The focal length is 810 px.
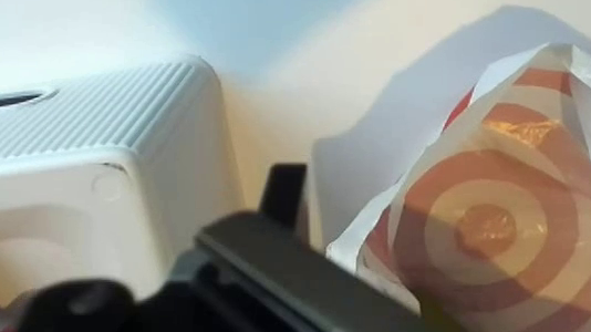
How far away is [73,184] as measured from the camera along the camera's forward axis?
1.352 feet

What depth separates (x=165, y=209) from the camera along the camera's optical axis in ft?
1.424

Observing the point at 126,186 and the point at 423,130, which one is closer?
the point at 126,186

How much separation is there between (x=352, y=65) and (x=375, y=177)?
0.082m

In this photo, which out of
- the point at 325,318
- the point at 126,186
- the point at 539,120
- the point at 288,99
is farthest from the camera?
the point at 288,99

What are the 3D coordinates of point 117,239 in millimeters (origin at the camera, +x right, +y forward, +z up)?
(-87, 421, -36)

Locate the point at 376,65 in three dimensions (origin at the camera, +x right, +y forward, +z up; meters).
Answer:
(0.055, 0.543, 0.068)

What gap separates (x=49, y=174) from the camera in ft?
1.348

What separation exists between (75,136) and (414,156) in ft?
0.770

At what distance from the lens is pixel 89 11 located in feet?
1.785

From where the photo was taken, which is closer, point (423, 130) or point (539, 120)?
point (539, 120)

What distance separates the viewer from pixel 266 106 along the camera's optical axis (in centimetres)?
55.9

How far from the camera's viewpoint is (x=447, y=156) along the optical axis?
1.605 ft

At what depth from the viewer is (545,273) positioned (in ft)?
1.637

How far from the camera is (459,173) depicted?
0.492 meters

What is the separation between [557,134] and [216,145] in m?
0.218

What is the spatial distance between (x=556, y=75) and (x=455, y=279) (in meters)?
0.142

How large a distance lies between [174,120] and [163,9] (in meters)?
0.108

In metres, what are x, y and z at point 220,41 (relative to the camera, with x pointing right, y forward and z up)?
(-0.049, 0.545, 0.084)

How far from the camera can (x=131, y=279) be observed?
42.8 cm

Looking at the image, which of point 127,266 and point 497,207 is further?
point 497,207

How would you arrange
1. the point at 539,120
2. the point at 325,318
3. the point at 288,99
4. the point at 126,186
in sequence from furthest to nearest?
the point at 288,99 → the point at 539,120 → the point at 126,186 → the point at 325,318

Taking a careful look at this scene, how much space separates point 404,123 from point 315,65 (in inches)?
2.88
